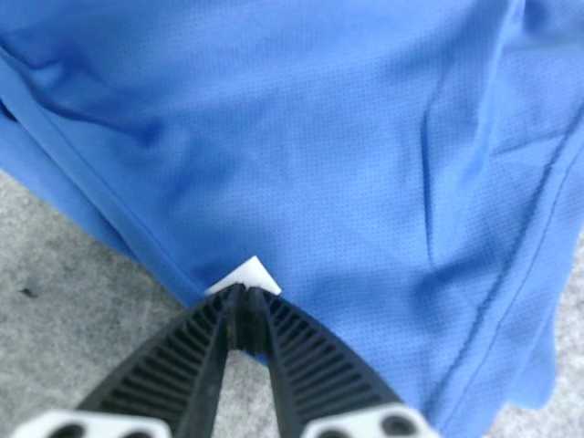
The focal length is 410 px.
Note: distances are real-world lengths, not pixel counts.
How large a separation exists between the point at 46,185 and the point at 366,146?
106 mm

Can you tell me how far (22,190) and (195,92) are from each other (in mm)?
70

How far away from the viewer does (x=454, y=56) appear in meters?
0.150

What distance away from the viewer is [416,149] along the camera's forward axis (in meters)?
0.147

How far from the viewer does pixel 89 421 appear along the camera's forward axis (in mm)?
71

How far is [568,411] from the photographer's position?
141 mm

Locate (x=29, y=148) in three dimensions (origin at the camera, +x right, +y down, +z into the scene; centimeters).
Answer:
(-8.2, -2.1, 13.3)

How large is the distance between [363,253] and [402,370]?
0.040 metres

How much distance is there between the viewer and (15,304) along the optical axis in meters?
0.140

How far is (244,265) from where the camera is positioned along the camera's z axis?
136 mm

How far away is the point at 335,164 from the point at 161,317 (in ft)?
0.256

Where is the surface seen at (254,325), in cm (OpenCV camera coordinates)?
(-0.9, 3.0, 11.3)

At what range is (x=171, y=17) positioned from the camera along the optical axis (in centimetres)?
14.1

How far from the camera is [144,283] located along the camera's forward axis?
14.0cm

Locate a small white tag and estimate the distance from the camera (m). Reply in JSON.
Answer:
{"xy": [248, 275], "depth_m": 0.136}

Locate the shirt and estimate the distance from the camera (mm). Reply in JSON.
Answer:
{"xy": [319, 137], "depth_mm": 145}
